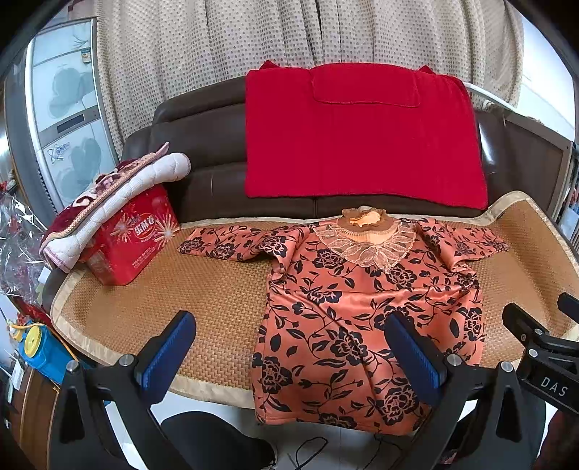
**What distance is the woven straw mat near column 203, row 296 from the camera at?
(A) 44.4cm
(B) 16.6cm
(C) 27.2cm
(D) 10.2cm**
A

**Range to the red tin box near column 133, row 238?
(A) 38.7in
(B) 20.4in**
B

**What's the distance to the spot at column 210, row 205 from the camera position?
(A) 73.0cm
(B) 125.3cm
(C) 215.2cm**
A

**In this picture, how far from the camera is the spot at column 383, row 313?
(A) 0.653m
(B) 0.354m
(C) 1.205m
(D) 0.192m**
B

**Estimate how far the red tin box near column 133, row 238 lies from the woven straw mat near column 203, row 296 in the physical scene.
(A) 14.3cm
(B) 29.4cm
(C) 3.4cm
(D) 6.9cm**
B

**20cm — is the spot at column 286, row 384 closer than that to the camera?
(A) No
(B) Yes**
A

